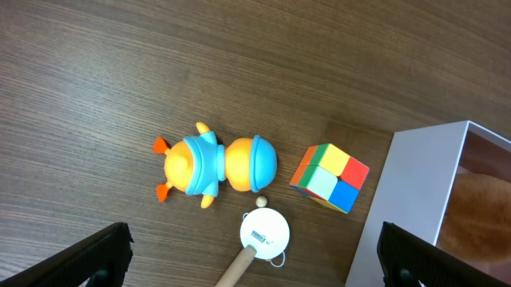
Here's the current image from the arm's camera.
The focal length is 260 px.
left-right and up-down from the gripper's centerline to the wooden handle at (236, 268) (cm): left: 2; down: 15
the colour cube at (330, 177) left-right relation to gripper: right
the wooden handle at (236, 268) camera distance (cm): 25
gripper advance to level with the colour cube at (330, 177) (cm): 13
